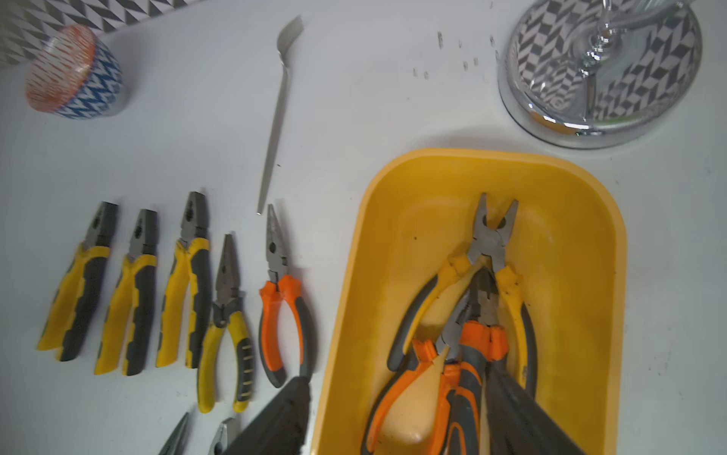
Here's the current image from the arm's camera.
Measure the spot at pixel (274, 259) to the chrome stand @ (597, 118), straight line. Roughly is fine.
Approx. 307 mm.
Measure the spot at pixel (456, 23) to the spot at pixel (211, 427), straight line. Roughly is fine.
Approx. 464 mm.
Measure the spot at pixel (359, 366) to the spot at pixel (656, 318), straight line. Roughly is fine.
Approx. 227 mm.
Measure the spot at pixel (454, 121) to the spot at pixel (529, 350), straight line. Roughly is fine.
Approx. 201 mm.
